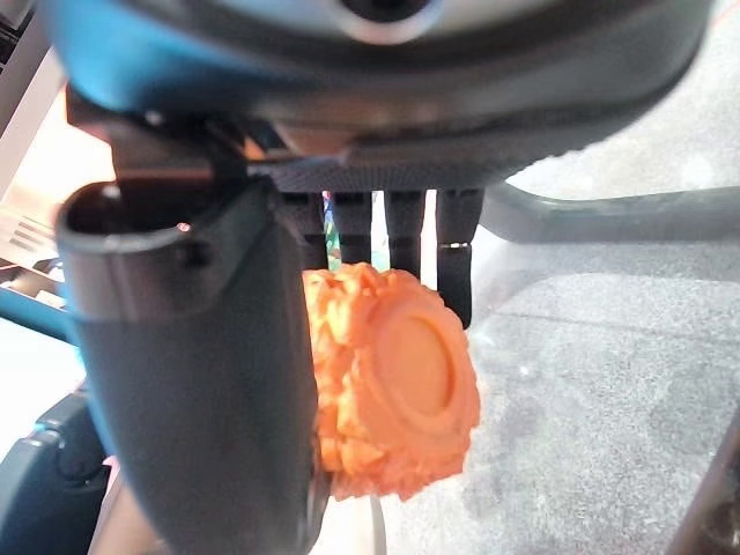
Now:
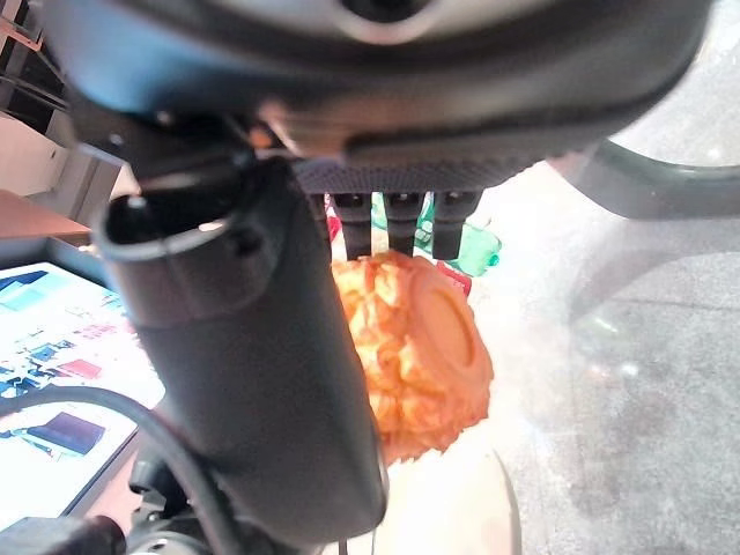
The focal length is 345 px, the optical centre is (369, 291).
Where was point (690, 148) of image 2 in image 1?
[557, 182]
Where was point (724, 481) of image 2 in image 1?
[583, 476]
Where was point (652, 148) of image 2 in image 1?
[529, 182]
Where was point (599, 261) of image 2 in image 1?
[487, 279]
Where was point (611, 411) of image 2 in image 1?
[495, 415]
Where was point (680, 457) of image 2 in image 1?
[549, 455]
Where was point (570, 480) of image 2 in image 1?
[463, 484]
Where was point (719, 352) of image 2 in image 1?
[577, 360]
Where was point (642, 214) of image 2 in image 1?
[520, 238]
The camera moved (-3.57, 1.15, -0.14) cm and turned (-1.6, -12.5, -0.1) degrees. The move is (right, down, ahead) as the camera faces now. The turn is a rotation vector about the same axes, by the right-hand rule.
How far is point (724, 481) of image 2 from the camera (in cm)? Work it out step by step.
Match in image 1: (583, 476)
Lens distortion: too large to triangulate
Depth by eye ≈ 37.8 cm
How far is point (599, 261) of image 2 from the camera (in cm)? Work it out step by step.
Match in image 1: (487, 279)
Lens distortion: small
Corrected for the turn = (487, 279) rotated by (1.6, 12.5, 0.1) degrees = (580, 268)
Parallax in x = 580 − 599 = -19 px
Pixels from centre = 580 − 369 = 211 px
Depth = (focal length × move right − pixels from centre × move ahead) / parallax = (345 × (-3.57) − 211 × (-0.14)) / (-19) = (-1231.65 − (-29.54)) / (-19) = -1202.11 / (-19) = 63.3 cm
